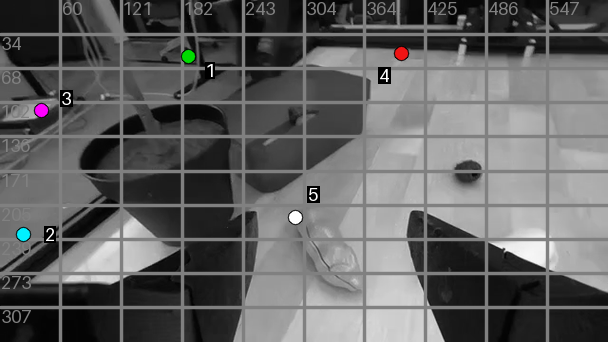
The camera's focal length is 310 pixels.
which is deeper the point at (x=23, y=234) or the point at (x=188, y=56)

point at (x=188, y=56)

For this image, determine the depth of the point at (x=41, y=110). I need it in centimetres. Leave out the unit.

260.8

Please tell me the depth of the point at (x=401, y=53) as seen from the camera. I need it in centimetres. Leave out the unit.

61.7

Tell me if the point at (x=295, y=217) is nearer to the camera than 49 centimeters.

Yes

